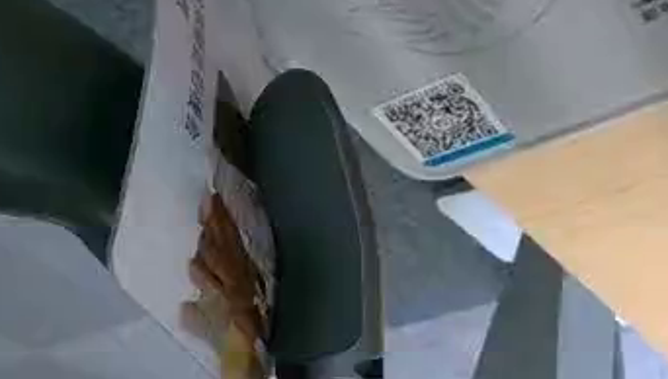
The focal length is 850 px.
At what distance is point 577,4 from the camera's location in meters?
0.154

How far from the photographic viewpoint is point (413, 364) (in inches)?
85.68

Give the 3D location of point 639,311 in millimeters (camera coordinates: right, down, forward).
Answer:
(107, 43, 295)

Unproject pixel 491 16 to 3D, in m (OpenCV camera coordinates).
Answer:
(0.028, -0.030, 0.157)

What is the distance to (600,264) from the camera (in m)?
0.270

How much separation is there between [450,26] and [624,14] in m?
0.031

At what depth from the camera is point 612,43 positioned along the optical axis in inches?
6.35

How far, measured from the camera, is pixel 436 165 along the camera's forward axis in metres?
0.192

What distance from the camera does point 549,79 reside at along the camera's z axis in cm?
16.9

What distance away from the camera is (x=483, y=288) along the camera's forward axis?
5.993 ft

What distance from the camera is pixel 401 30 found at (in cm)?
16.0

